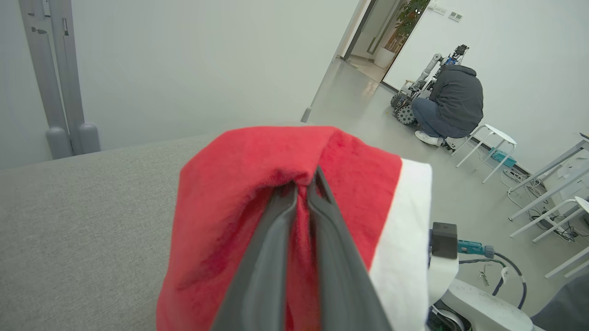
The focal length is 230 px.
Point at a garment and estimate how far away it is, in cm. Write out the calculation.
Location: (457, 93)
Endpoints: (450, 123), (470, 68)
Apparent size = sqrt((470 - 450)**2 + (123 - 68)**2) = 59 px
Physical size ~ 56.6 cm
Distance from the camera = focal length * physical size / apparent size = 230 * 56.6 / 59 = 220.6 cm
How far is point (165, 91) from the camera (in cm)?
67.0
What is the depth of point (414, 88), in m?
2.998
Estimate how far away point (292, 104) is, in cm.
113.9
